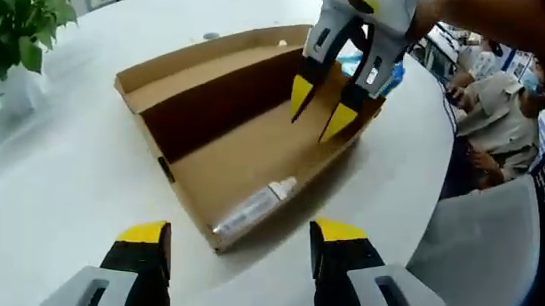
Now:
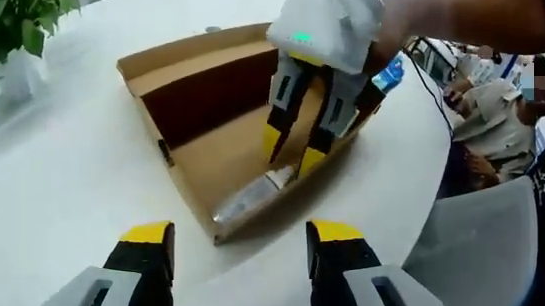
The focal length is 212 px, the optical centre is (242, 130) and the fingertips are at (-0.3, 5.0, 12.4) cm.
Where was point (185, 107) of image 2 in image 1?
[185, 121]
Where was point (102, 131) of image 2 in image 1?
[103, 145]
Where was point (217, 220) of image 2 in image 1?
[218, 232]
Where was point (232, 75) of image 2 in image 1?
[232, 86]
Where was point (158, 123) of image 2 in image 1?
[158, 140]
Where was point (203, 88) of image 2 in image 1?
[203, 101]
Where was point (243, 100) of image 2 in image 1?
[244, 109]
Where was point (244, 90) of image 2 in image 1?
[245, 99]
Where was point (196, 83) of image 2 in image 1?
[196, 95]
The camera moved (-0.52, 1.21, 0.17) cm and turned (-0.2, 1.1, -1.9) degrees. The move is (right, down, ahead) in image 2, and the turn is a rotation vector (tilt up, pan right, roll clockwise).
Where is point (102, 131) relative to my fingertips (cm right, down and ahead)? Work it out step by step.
Same point in image 1: (103, 145)
Lens distortion: too large to triangulate
Depth ≈ 26.6 cm
Right of the camera ≈ -20.9 cm
Down from the camera ≈ 0.2 cm
From the fingertips = (right, down, depth) - fingertips = (-20.9, 0.2, 26.6) - (-0.3, 5.0, 12.4) = (-20.6, -4.8, 14.2) cm
Between the fingers? no
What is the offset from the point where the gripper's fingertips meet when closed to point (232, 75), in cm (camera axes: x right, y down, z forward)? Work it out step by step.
Same point in image 1: (232, 86)
Lens distortion: small
With the camera's turn undone = (232, 86) rotated by (0.2, -1.1, 1.9) degrees = (229, 85)
Shift in y = 85 - 75 = 10 px
Pixels from centre = 85 - 130 = -45 px
Depth = (focal length · move down - pixels from centre · move ahead) / shift = (212 · 1.21 - (-45) · 0.17) / 10 = (256.52 - (-7.65)) / 10 = 264.17 / 10 = 26.4 cm
Right of the camera = (x - centre x) · depth / focal length = (232 - 242) · 26.4 / 212 = -1.2 cm
Down from the camera = (y - centre y) · depth / focal length = (75 - 130) · 26.4 / 212 = -6.8 cm
From the fingertips = (right, down, depth) - fingertips = (-1.2, -6.8, 26.4) - (-0.3, 5.0, 12.4) = (-0.9, -11.8, 14.0) cm
Between the fingers? no
